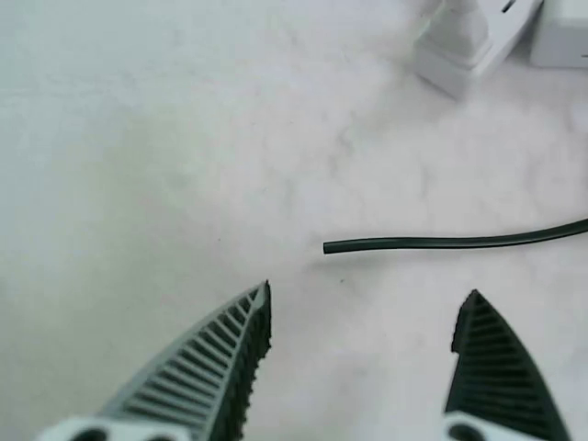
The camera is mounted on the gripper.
The surface at x=37, y=372 is how far from the camera?
A: 9.5 cm
B: 4.6 cm
C: 39.6 cm
D: 19.4 cm
D: 19.4 cm
From the viewpoint of this shot, is the surface at x=322, y=16 under 10 cm away?
A: Yes
B: No
B: No
How far does the surface at x=405, y=337 lie from the point of view of this shot?
A: 26.5 cm
B: 15.7 cm
C: 75.3 cm
D: 44.7 cm
B: 15.7 cm
Tell me the distance from the camera to the surface at x=102, y=180.
A: 35.4 cm
B: 20.6 cm
C: 60.8 cm
D: 104.3 cm
B: 20.6 cm
